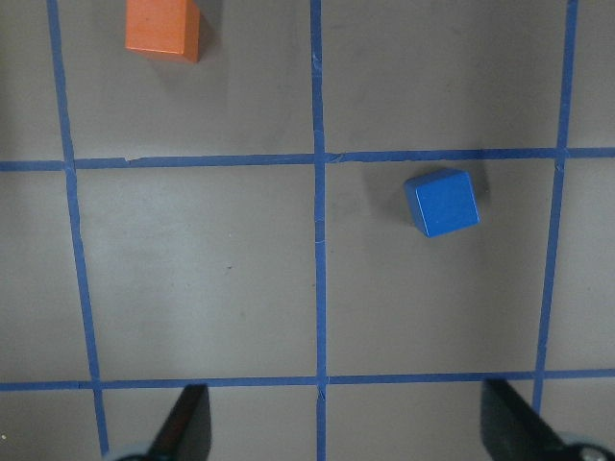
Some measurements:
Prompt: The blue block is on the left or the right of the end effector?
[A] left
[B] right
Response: B

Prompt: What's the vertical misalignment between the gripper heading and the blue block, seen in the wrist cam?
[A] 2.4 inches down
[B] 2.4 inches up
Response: B

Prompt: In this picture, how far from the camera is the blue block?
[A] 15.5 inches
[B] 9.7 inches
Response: A

